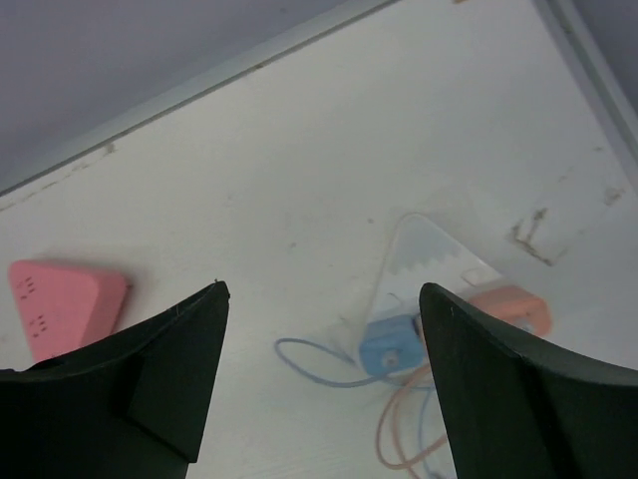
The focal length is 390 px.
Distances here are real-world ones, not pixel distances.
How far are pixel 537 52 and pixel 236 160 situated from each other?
0.973 ft

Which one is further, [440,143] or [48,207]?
[48,207]

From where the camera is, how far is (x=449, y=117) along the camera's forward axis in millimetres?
356

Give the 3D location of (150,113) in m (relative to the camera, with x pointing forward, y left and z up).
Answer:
(0.423, 0.192, 0.144)

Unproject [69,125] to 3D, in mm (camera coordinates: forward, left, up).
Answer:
(424, 282, 132)

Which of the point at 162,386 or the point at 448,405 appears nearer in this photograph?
the point at 162,386

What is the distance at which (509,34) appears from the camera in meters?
0.35

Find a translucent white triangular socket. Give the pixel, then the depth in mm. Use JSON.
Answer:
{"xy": [429, 249], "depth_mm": 302}

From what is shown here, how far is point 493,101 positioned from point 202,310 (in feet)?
1.09

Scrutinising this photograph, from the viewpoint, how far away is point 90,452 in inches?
2.60

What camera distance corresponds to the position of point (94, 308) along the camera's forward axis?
35.3 cm

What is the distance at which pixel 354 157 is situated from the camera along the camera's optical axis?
0.37 meters

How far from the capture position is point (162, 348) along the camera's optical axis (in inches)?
3.62

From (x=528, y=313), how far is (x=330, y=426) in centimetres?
19.4

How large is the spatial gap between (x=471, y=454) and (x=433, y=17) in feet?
1.28

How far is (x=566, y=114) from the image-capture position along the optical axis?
0.34 metres

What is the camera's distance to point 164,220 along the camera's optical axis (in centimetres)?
40.1

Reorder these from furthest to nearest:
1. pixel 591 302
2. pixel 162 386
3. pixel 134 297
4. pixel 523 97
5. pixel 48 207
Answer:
pixel 48 207
pixel 134 297
pixel 523 97
pixel 591 302
pixel 162 386

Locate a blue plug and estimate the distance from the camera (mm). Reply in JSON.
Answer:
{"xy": [391, 345], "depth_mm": 266}

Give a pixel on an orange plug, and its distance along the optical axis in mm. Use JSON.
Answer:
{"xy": [508, 305], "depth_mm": 256}
